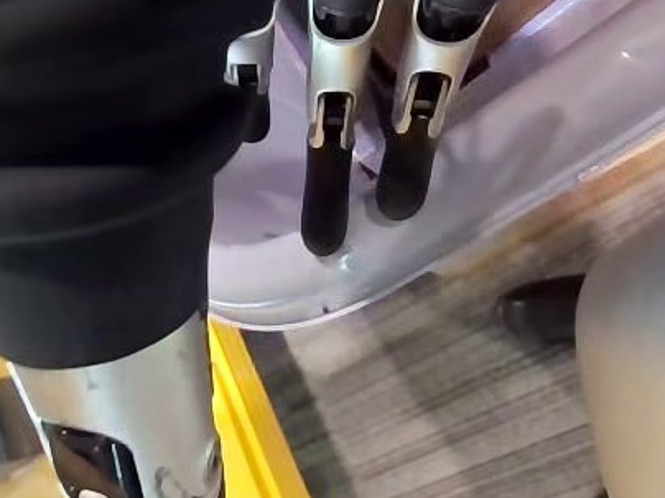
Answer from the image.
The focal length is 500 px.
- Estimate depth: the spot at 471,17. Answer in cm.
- 9.9 centimeters
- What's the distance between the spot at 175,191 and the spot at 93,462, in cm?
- 4.0 centimeters
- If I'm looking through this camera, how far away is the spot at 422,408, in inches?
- 24.9 inches
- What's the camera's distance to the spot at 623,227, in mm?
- 568 millimeters
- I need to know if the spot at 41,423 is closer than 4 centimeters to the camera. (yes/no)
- no
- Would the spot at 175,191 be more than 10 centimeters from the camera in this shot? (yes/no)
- no
